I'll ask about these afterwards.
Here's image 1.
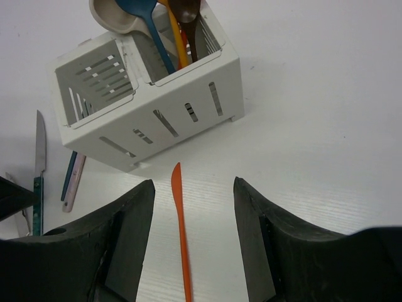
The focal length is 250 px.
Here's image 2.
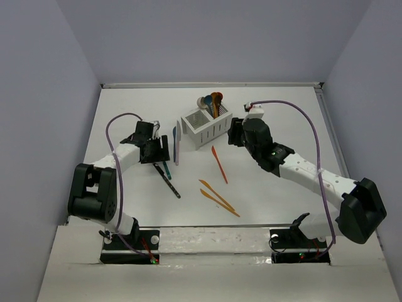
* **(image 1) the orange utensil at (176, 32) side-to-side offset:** Left: 2.0 cm.
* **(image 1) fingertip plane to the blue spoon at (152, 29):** 17.4 cm.
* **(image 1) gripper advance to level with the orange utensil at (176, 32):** 18.0 cm.
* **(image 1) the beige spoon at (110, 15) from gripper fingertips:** 19.4 cm.
